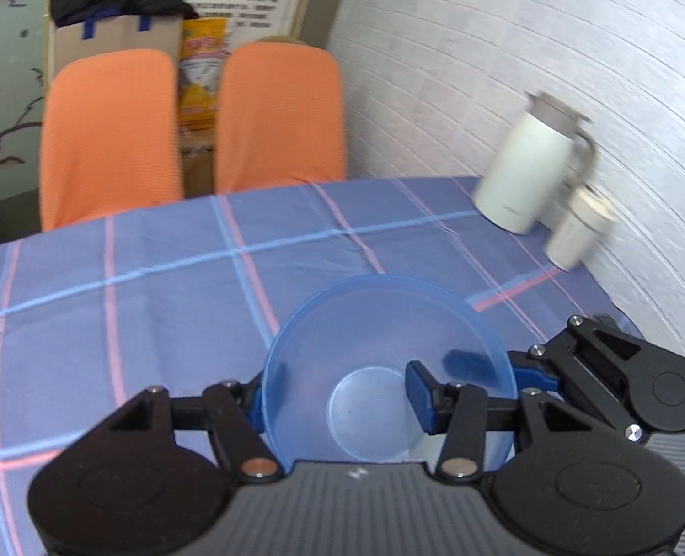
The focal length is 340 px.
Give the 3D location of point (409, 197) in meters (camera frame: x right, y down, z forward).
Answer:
(0.113, -0.138, 0.563)

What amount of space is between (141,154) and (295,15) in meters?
0.85

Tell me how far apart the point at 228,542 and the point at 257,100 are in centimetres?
91.8

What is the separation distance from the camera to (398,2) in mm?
788

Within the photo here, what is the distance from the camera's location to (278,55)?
2.459 ft

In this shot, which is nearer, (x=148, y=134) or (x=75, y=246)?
(x=75, y=246)

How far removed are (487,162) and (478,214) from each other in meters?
0.22

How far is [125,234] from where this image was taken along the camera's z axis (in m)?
0.35

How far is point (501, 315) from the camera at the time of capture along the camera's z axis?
1.342 ft

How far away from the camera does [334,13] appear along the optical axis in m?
1.06

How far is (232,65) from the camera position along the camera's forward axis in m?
0.70

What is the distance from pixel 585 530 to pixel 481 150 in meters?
0.82

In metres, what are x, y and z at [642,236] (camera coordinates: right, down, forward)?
(0.543, -0.081, 0.437)

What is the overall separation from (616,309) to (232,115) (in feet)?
3.17

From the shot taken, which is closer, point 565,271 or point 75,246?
point 75,246

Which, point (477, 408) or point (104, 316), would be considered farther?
point (104, 316)

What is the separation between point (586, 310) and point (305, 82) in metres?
0.86

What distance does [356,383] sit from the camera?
0.458ft

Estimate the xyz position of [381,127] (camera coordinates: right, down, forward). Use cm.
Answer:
(11.9, -47.9, 100.5)

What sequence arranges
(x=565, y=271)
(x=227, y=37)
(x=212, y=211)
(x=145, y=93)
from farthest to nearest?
(x=227, y=37), (x=145, y=93), (x=565, y=271), (x=212, y=211)

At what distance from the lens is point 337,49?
1110mm

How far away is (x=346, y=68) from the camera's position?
3.572ft

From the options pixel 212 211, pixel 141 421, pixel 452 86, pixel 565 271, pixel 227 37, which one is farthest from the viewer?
pixel 227 37
